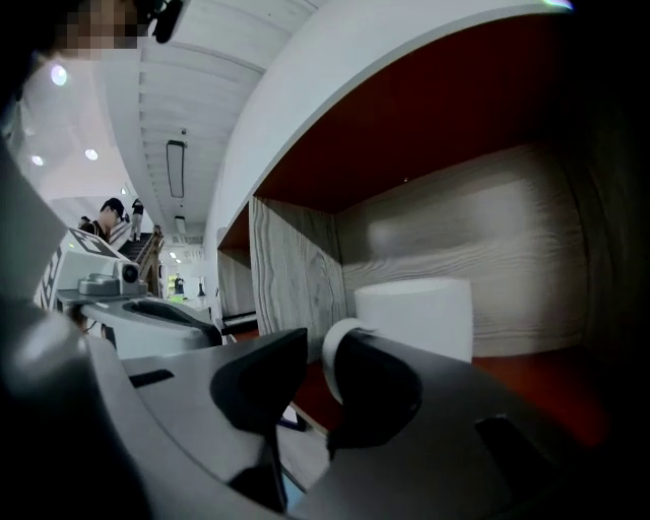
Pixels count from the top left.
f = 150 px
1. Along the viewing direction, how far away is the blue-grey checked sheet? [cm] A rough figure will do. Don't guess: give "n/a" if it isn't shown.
n/a
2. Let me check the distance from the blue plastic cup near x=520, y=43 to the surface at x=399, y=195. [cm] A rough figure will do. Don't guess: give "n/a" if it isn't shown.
n/a
3. Locate a white cup and estimate the distance from the camera (cm). Don't guess: give "n/a" if it isn't shown.
x=413, y=318, 8 centimetres
